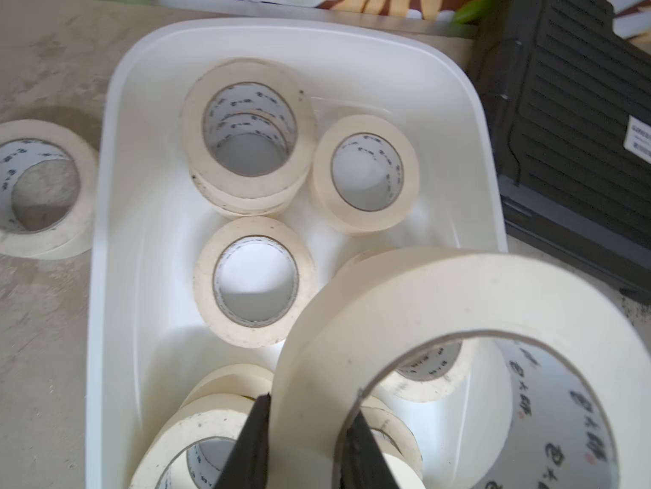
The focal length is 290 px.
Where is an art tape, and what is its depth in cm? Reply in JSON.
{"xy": [249, 311], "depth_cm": 29.6}
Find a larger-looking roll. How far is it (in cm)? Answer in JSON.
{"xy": [247, 112], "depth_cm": 28.2}
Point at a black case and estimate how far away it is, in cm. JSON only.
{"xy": [627, 220], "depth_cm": 29.8}
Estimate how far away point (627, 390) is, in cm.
7.5
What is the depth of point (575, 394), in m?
0.080
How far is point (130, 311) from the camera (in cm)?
22.7
